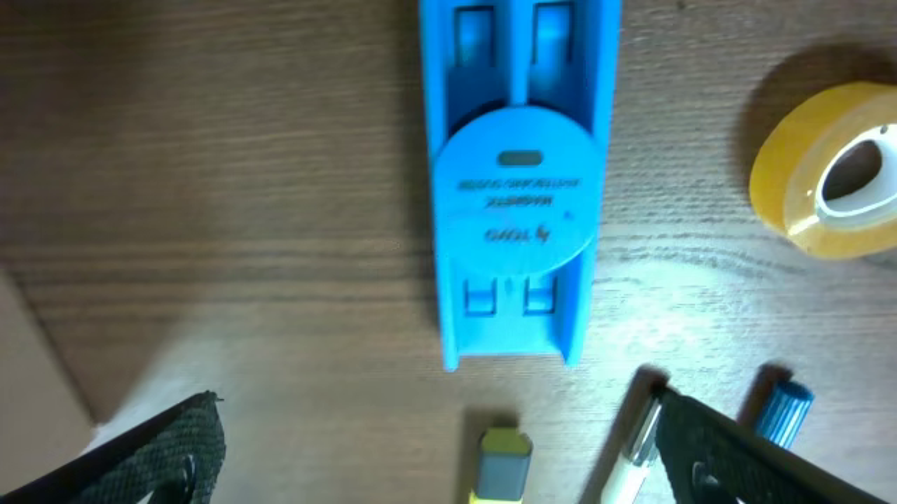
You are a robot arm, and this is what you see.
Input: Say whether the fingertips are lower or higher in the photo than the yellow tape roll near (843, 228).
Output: Lower
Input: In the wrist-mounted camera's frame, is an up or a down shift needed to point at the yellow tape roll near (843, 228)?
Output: Up
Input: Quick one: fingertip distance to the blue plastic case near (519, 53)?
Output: 0.095 m
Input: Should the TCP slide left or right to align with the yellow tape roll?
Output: Right
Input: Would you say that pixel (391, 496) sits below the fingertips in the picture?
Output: Yes
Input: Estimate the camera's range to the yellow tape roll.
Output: 0.149 m
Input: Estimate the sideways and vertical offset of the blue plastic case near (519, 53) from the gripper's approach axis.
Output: Right: 0.020 m and up: 0.069 m
